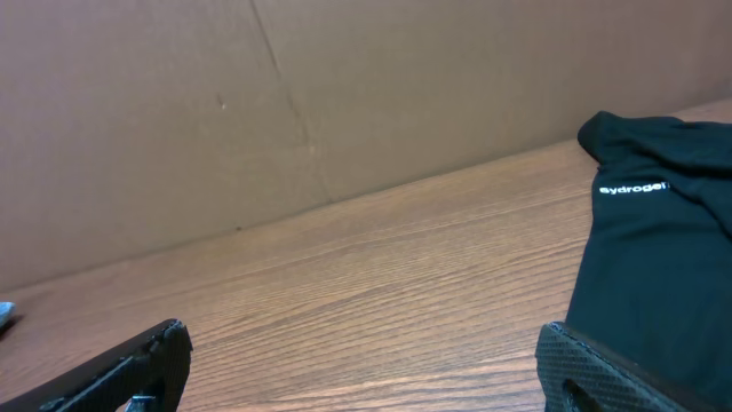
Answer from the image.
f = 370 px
Query: Estimate the distance from the fingertips to the black T-shirt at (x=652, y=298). [centimetres] Answer in JSON.
Result: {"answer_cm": 30.2}
